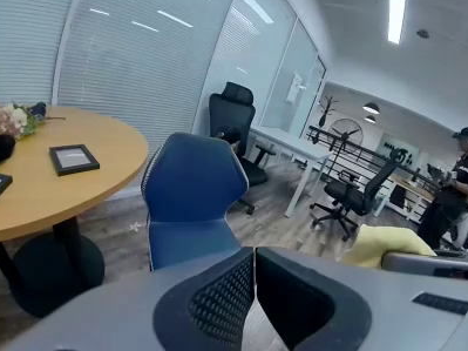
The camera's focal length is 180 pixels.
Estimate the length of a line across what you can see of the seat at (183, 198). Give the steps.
Real size ≈ 42.6 cm
Opposite edges: (145, 203), (243, 192)
Size in pixels = √((243 − 145)² + (203 − 192)²) = 99 px
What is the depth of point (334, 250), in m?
1.513
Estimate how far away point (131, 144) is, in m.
0.593
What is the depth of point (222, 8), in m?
1.171
